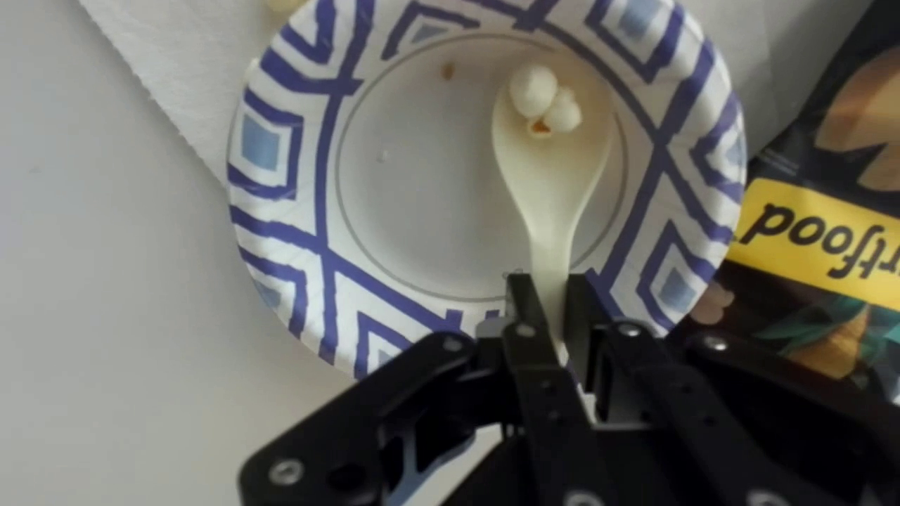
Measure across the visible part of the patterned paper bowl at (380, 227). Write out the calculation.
Physical size ≈ 14.6 cm
Opposite edges: (230, 188), (742, 188)
Size in the image = 742 − 230 = 512 px
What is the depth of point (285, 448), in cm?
8.8
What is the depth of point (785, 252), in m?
0.16
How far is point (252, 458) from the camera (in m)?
0.09
